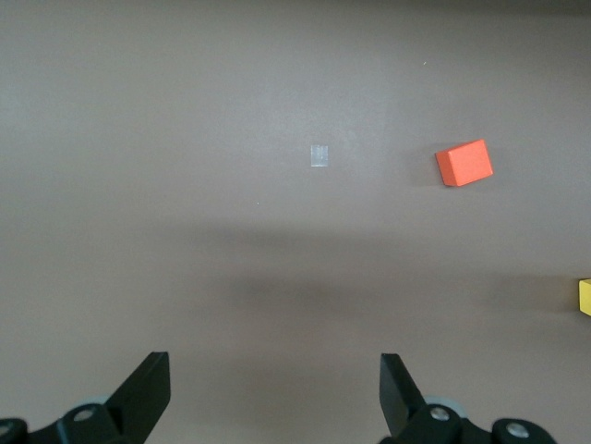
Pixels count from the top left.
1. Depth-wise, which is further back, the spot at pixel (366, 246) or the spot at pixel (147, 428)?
the spot at pixel (366, 246)
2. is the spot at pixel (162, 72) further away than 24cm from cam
yes
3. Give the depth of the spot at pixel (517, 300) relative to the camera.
54.3cm
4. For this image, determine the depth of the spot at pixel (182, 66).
50.6cm
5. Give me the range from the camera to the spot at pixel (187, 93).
51.2cm
